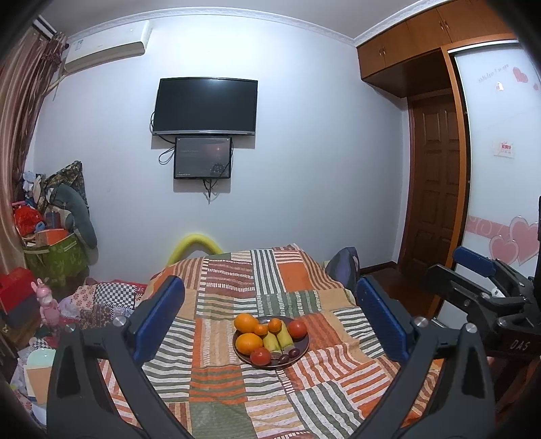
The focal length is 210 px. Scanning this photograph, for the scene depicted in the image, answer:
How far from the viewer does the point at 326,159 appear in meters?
1.63

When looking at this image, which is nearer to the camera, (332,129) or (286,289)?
(286,289)

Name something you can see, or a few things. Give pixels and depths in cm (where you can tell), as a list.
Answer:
- television (205, 106): 121.4 cm
- smaller screen (203, 157): 127.8 cm
- air conditioner (108, 43)
- dark round plate (303, 349): 42.3 cm
- patchwork striped cloth (236, 294): 66.4 cm

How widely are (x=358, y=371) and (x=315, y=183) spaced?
146.1 centimetres

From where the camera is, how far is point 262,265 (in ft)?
2.72

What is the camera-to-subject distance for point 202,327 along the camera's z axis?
1.660ft

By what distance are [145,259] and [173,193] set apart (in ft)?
1.85

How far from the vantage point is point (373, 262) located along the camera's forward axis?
2.06 meters

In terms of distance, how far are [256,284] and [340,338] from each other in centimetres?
36.3

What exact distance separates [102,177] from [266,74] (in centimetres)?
147.2

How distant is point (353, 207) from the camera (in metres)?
1.82

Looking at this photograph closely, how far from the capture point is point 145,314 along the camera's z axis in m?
0.08

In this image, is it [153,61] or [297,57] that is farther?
[297,57]

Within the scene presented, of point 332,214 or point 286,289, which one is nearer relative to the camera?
point 286,289

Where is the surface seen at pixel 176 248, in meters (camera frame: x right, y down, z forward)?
(-0.697, 0.228, 1.411)

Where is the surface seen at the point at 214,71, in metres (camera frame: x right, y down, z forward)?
(-0.421, -1.091, 1.229)

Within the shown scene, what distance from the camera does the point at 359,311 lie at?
577mm

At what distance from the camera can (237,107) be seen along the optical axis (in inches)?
50.51
